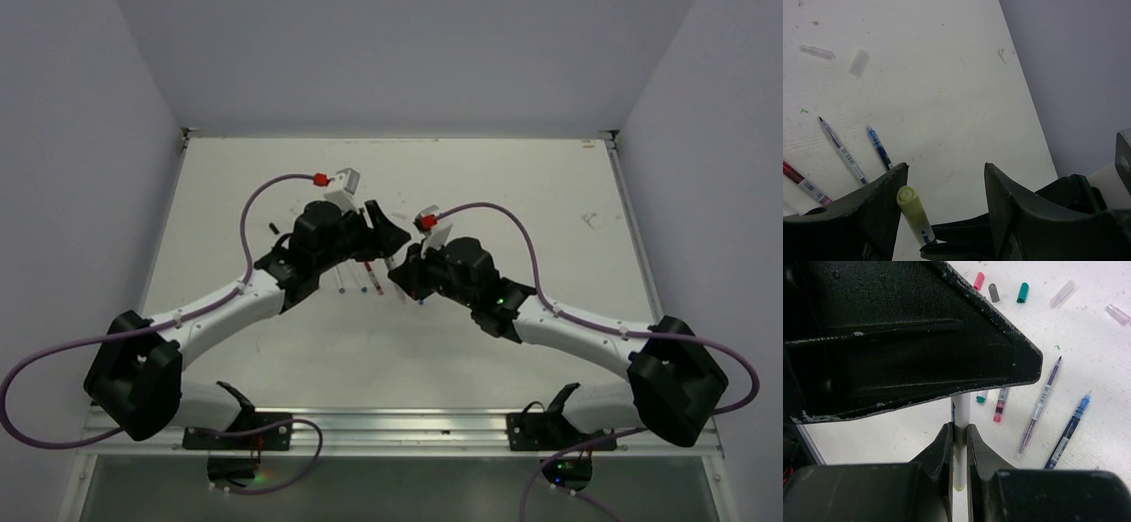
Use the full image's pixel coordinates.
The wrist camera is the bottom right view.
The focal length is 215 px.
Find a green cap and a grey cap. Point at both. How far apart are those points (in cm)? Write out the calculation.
Green cap: pixel (1022, 293), depth ≈ 32.8 cm
Grey cap: pixel (993, 293), depth ≈ 33.5 cm
Difference across the image ≈ 4.5 cm
Depth difference = 33.5 - 32.8 = 0.7 cm
Total distance = √(difference across the image² + depth difference²) = √(4.5² + 0.7²) = 4.6 cm
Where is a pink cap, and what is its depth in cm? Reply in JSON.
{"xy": [979, 282], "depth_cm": 36.8}
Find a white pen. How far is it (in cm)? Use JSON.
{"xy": [959, 465], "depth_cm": 14.8}
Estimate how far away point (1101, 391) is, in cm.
25.7
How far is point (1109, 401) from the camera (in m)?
0.251
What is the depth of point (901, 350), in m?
0.073
